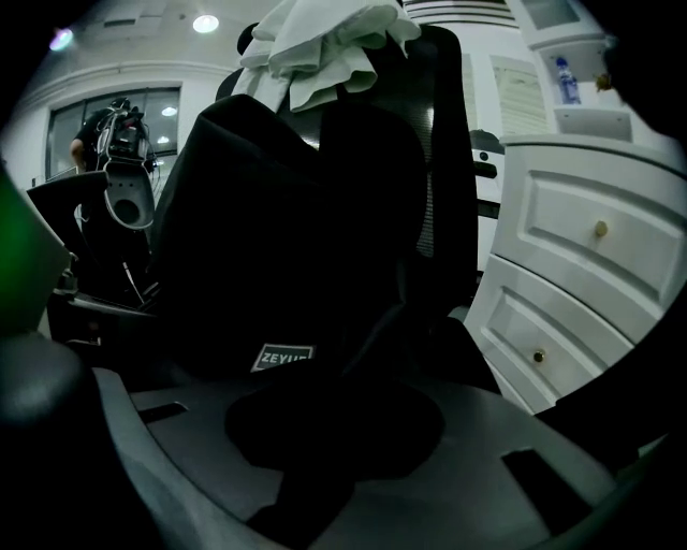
(1) What's the range from the camera to the point at (487,284)? Answer in a sentence.
Solution: The point at (487,284) appears at a camera distance of 10.8 inches.
